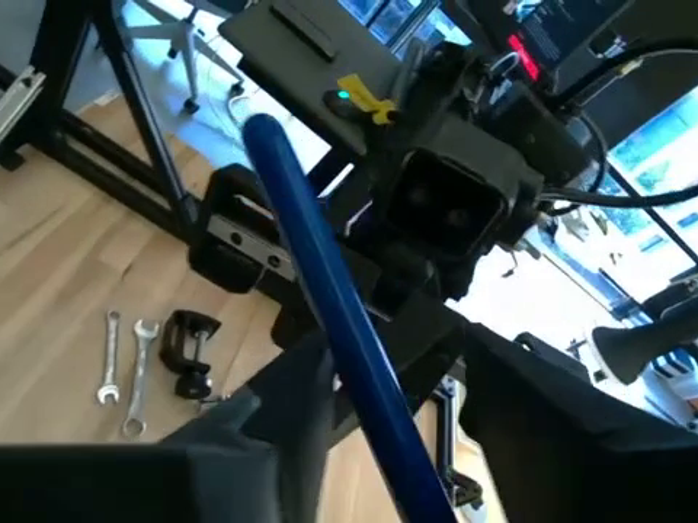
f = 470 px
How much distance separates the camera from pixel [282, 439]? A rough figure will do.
Approximately 6 cm.
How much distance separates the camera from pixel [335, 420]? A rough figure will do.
Approximately 15 cm.
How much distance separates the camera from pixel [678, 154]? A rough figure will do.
Approximately 331 cm.
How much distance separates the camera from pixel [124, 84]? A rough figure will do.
Approximately 53 cm.
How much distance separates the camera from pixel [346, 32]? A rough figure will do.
Approximately 118 cm.
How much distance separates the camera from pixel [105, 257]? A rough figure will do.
Approximately 58 cm.
